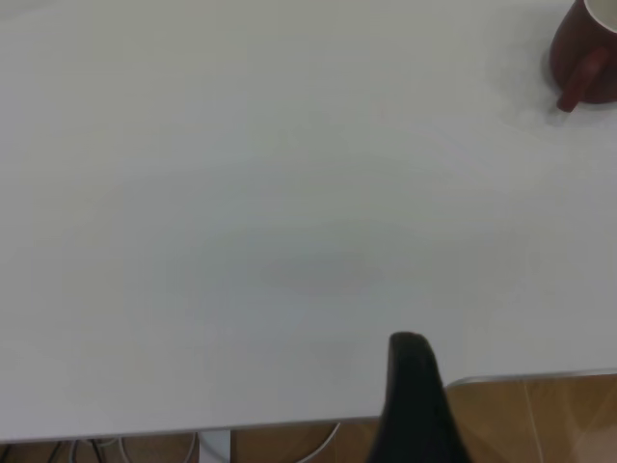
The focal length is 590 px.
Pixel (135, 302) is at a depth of 49 cm.
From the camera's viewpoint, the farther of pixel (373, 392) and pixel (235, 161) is pixel (235, 161).
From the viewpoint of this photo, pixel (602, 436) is 116 cm away.
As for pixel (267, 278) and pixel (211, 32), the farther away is pixel (211, 32).
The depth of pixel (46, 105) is 57 cm.
